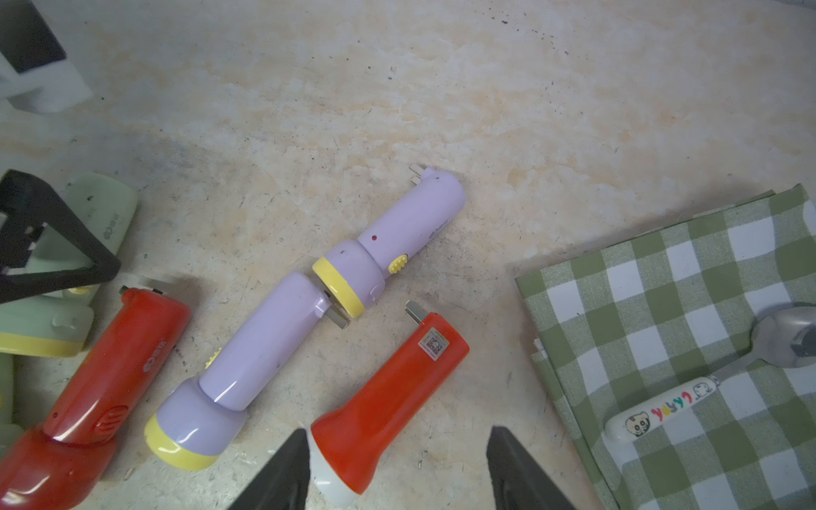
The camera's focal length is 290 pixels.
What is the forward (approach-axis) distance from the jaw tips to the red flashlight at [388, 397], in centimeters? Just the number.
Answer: 6.0
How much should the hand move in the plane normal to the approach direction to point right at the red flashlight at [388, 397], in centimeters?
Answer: 1.0 left, 5.3 down
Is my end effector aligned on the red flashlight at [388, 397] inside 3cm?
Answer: no
